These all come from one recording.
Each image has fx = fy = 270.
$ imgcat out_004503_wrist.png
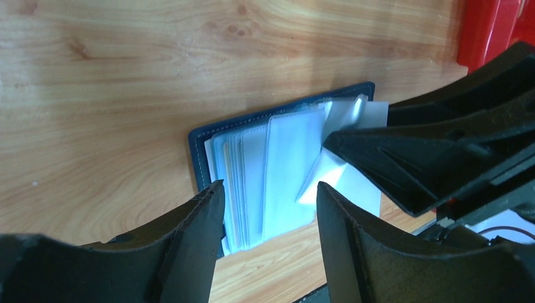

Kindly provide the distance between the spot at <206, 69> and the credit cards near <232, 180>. About 6.9 cm apart.
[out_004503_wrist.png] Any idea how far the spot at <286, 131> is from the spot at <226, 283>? Roughly 13.7 cm.
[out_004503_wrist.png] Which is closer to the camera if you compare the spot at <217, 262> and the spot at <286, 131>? The spot at <286, 131> is nearer the lens.
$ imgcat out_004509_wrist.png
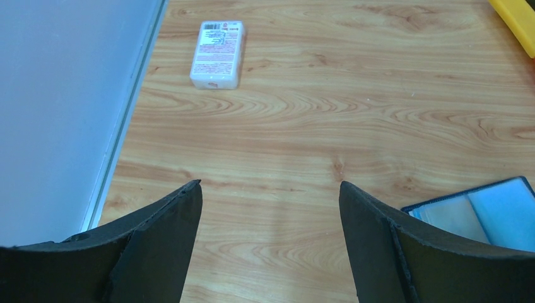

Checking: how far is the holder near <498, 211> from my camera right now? Around 32.4 cm.
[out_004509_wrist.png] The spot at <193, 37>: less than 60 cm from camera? yes
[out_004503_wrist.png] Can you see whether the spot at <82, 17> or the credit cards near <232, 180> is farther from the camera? The credit cards near <232, 180> is further away.
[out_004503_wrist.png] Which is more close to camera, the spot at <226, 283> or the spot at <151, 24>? The spot at <151, 24> is closer.
